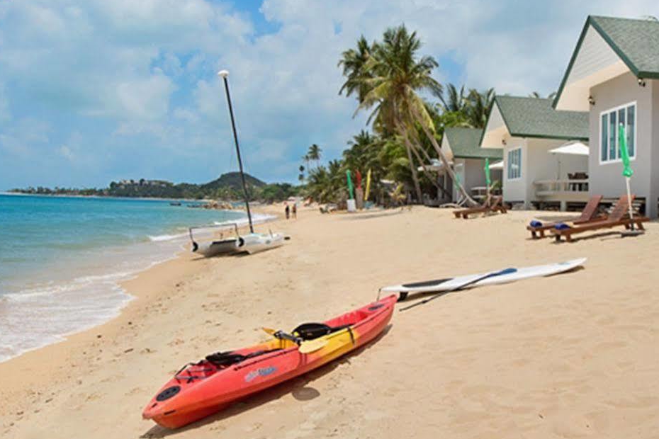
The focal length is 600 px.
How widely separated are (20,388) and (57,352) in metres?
1.86

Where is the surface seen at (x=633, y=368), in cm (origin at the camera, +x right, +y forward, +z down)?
(261, 482, 128)

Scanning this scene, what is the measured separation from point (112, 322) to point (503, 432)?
10.7m

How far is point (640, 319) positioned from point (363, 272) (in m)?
7.96

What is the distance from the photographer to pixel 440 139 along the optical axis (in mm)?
43983

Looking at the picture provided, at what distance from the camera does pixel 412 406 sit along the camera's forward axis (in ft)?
16.7

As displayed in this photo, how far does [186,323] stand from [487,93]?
4780cm

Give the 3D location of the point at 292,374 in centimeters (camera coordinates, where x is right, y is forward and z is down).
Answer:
(-32, 636, 157)

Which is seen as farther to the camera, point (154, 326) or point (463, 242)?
point (463, 242)

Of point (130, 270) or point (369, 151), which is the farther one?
point (369, 151)

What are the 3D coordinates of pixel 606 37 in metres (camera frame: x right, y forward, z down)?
(7.71, 15.41, -5.07)

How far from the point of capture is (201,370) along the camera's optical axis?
644 centimetres

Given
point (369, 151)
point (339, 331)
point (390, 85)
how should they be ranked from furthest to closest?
point (369, 151) > point (390, 85) > point (339, 331)

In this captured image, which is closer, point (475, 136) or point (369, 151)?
point (475, 136)

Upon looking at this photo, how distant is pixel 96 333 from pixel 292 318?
14.7 ft

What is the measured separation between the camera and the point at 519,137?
28.1 meters

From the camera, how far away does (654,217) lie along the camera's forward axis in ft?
49.1

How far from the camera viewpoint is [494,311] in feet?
24.8

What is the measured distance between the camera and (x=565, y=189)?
956 inches

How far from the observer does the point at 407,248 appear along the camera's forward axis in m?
16.0

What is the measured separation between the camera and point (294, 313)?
10455 millimetres

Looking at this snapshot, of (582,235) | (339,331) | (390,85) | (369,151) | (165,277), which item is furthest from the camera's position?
(369,151)

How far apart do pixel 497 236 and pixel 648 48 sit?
672cm
